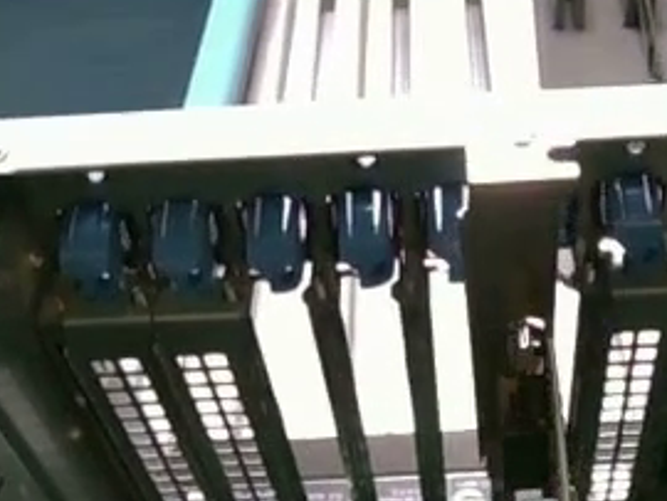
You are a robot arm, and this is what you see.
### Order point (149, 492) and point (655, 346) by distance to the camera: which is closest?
Point (655, 346)

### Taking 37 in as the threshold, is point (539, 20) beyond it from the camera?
No

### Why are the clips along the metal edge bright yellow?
They aren't yellow; the clips are dark blue.

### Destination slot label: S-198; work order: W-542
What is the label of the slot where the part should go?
The part should go in the slot labelled S-198.

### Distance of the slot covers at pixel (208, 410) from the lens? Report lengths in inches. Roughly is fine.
10 in

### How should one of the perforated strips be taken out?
Release the blue clip at its end first, then hold the strip by its edges and ease it out without bending it.

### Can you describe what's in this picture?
It's a close-up of a dark metal frame, probably part of a computer case, with a row of dark blue clips along a bright metal edge, two slots at left and one at right filled with perforated covers, and several open slots between them.

